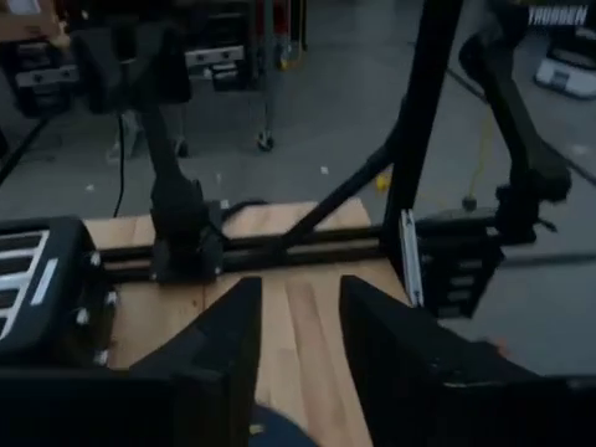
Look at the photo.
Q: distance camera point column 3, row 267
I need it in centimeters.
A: The depth is 49.1cm.
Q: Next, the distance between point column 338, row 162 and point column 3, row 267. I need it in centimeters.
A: About 233.5cm.
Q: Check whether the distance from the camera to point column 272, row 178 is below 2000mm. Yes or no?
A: no
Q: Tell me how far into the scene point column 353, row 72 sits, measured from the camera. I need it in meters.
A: 4.033m, roughly.
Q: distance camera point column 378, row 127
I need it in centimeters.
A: Depth: 309.4cm.
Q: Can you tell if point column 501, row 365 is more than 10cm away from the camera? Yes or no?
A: no
